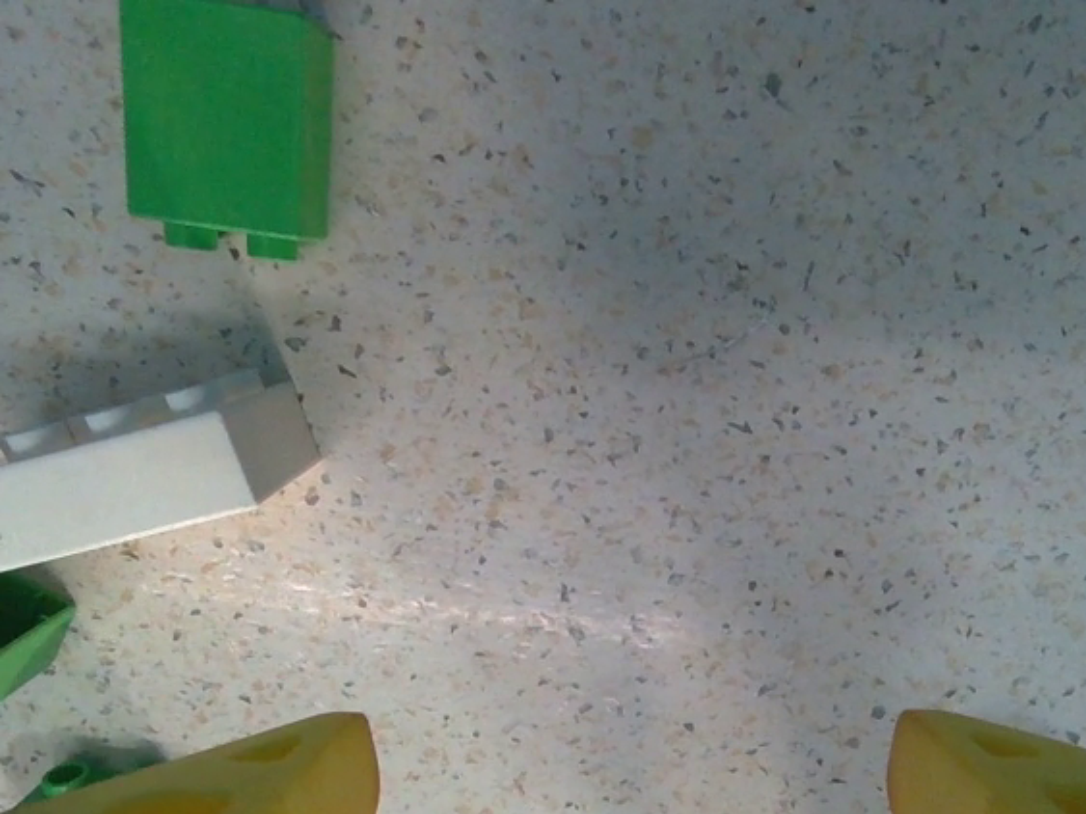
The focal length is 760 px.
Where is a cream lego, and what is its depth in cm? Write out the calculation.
Position in the image: (137, 471)
Edge pixels: (131, 405), (165, 532)
Apparent size = √((165 − 131)² + (532 − 405)²) = 131 px
Actual size ≈ 2.4 cm
Distance = focal length × actual size / apparent size = 760 × 2.4 / 131 = 13.9 cm
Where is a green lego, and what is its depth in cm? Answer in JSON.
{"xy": [228, 120], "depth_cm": 13.3}
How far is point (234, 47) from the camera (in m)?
0.13
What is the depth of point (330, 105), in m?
0.15
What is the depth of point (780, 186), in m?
0.15
